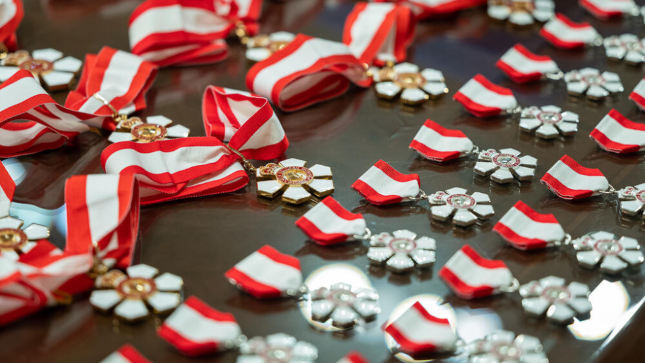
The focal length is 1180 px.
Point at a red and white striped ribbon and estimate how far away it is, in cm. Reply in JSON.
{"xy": [177, 168], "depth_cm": 74.4}
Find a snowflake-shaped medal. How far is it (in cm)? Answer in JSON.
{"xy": [137, 292], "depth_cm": 65.2}
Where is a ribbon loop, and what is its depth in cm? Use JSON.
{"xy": [307, 73], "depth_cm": 83.2}
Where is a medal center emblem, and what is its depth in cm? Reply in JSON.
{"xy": [137, 288], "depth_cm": 65.5}
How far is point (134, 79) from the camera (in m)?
0.842
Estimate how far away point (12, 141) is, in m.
0.770
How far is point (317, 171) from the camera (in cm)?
75.3
